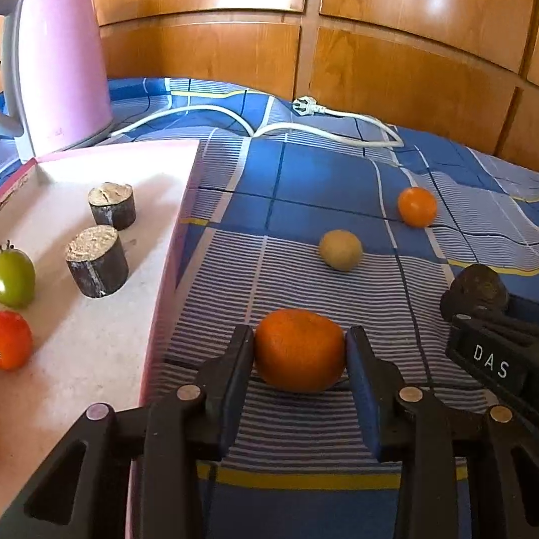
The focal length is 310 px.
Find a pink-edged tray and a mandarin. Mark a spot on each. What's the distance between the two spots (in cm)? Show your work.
Pink-edged tray: at (110, 356), depth ≈ 12.3 cm
Mandarin: at (299, 349), depth ≈ 11.1 cm
Difference in the image plane ≈ 9.2 cm
Depth difference = 12.3 - 11.1 = 1.2 cm
Total distance = sqrt(difference in the image plane^2 + depth difference^2) = sqrt(9.2^2 + 1.2^2) = 9.3 cm
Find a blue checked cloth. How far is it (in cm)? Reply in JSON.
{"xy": [477, 225], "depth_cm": 27.3}
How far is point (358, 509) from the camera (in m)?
0.088
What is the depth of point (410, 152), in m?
0.374
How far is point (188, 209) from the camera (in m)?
0.199
